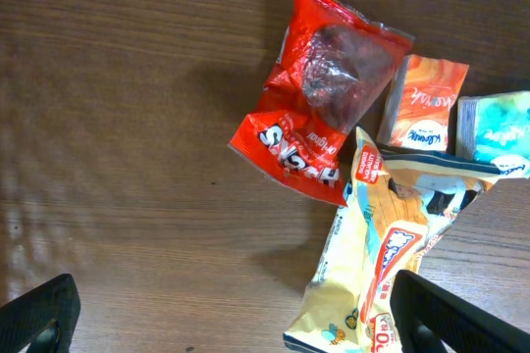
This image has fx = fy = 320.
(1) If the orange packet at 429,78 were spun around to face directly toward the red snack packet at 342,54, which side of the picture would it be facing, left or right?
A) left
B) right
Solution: A
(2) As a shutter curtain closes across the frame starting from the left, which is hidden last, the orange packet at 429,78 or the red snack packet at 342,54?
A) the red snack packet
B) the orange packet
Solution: B
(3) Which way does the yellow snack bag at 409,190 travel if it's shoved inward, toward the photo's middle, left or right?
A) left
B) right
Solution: A
